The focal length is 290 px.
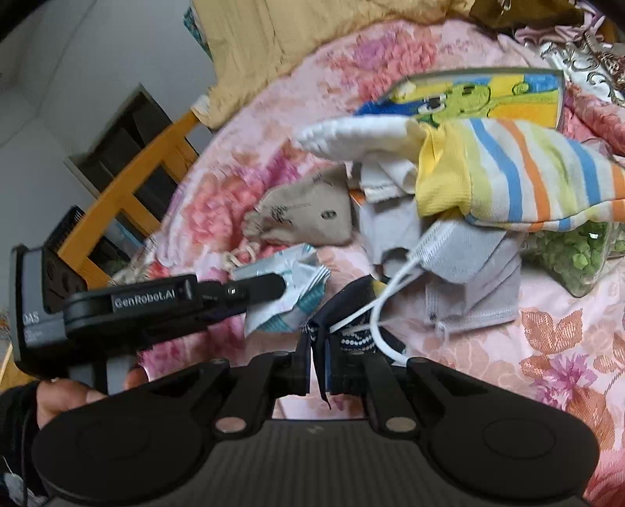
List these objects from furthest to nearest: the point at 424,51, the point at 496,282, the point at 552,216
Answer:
the point at 424,51, the point at 496,282, the point at 552,216

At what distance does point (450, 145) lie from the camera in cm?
17.6

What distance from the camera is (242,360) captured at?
253mm

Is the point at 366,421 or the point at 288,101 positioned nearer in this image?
the point at 366,421

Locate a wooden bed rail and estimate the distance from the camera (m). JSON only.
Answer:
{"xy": [129, 187], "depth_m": 0.543}

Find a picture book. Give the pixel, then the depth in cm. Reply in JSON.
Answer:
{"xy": [488, 93], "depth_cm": 37.1}

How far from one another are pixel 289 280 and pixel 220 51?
1.208 m

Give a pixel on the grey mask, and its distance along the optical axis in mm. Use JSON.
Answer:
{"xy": [468, 288], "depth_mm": 179}

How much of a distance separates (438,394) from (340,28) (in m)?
0.913

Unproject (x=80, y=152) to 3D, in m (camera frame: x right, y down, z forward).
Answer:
(-1.780, -0.894, 1.498)

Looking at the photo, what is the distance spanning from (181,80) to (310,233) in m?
1.498

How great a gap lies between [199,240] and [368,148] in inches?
9.18

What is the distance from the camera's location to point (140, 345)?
0.151 m

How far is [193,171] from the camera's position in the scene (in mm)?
505

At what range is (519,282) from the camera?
0.177 m

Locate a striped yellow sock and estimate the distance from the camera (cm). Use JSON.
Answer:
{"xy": [527, 175], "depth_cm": 13.8}

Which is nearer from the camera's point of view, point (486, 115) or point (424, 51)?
point (486, 115)

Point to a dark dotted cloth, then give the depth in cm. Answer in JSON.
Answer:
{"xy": [351, 304], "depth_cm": 15.7}

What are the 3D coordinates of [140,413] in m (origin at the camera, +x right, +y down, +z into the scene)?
(-0.041, 0.033, 0.052)

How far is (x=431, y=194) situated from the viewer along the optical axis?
0.171 meters

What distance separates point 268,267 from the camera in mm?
201

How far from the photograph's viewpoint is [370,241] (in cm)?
24.3
